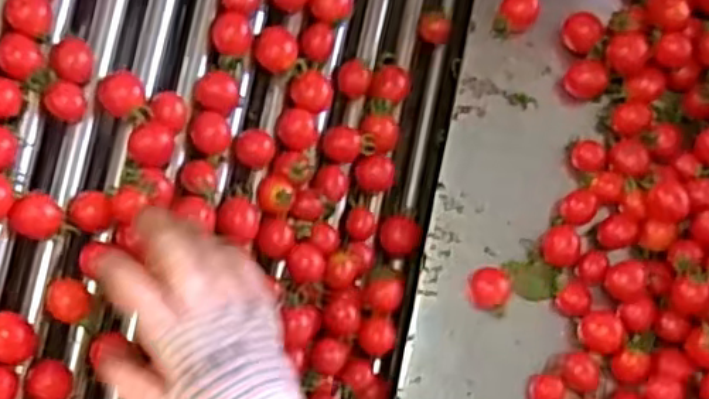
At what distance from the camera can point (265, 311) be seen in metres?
0.50

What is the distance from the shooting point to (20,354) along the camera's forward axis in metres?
0.49

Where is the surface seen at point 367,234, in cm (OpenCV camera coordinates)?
(0.9, 2.7, 62.5)

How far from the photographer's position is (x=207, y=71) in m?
0.58

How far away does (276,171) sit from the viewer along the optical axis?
1.935 ft

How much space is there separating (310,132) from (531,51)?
180mm

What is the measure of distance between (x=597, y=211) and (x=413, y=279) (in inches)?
5.59

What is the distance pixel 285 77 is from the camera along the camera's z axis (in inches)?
24.27

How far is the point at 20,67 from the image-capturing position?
510 mm

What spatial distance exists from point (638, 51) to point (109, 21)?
1.181 ft

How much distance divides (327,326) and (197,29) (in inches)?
8.72

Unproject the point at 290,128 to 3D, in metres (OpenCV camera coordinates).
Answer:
(-0.045, -0.048, 0.595)

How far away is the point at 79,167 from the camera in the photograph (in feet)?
1.77

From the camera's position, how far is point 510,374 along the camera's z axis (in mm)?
602

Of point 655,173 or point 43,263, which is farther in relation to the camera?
point 655,173

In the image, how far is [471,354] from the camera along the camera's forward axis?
0.60 m

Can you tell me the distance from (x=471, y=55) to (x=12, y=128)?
32.3 cm

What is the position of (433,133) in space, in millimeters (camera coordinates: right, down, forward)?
(60, -49, 669)

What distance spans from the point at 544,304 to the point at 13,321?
0.37 meters
